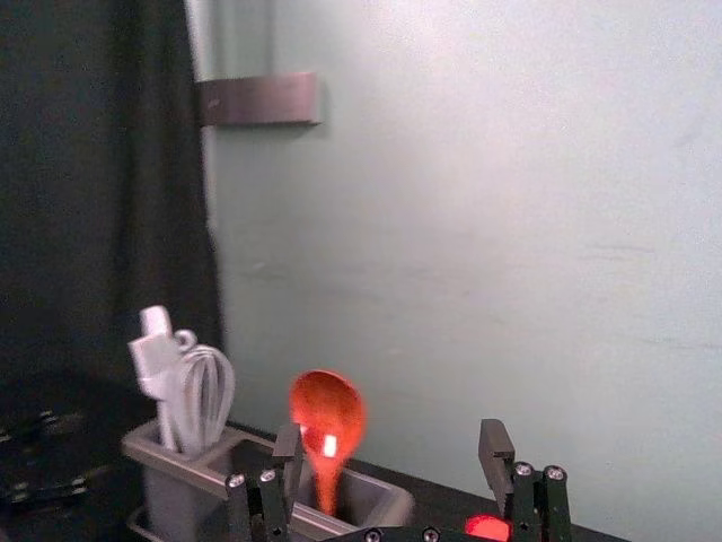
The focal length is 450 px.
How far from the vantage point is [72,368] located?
853 mm

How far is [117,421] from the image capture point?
67.9 centimetres

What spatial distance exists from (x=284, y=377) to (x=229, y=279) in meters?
0.26

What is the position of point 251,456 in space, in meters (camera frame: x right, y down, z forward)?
(-0.089, 0.151, 0.362)

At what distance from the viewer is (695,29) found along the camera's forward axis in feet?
1.99

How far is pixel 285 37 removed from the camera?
833 mm

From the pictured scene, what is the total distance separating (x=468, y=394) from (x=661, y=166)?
49.3 cm

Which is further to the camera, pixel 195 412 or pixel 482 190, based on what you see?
pixel 482 190

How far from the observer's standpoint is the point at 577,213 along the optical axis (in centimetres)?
70.9

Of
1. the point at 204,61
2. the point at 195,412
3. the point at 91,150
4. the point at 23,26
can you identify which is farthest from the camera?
the point at 204,61

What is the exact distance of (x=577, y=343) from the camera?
29.37 inches

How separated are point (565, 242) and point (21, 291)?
92.1 cm

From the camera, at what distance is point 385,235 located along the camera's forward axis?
84.3cm

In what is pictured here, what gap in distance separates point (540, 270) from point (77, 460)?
0.74 m

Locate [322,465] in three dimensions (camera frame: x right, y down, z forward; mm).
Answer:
(-28, 140, 320)

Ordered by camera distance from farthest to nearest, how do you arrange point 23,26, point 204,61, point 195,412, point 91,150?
point 204,61
point 91,150
point 23,26
point 195,412

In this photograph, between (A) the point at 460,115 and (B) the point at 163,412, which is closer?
(B) the point at 163,412

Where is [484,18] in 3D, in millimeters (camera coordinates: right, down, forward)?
(198, -403, 700)

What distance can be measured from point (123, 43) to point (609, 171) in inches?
33.84

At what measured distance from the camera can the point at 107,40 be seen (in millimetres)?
775

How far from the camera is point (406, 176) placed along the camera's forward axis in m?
0.81

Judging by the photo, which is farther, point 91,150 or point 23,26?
point 91,150

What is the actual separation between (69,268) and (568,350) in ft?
2.95
